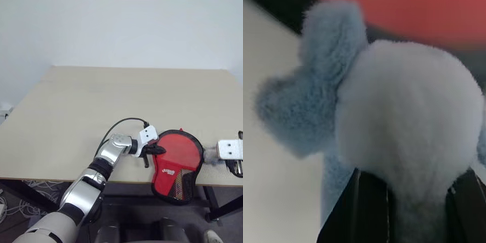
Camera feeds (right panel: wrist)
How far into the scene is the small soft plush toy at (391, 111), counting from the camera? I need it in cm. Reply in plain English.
The estimated depth of the small soft plush toy at (391, 111) from the camera is 7.1 cm.
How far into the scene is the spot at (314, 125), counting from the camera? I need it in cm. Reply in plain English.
The estimated depth of the spot at (314, 125) from the camera is 8.1 cm.
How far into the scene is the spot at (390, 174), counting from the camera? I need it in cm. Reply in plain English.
The estimated depth of the spot at (390, 174) from the camera is 7.2 cm.
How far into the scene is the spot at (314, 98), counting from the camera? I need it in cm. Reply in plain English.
The estimated depth of the spot at (314, 98) from the camera is 8.0 cm.
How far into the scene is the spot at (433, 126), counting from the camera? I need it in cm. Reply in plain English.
The estimated depth of the spot at (433, 126) from the camera is 7.1 cm.
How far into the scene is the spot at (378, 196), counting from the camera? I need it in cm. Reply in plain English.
The estimated depth of the spot at (378, 196) from the camera is 7.0 cm.
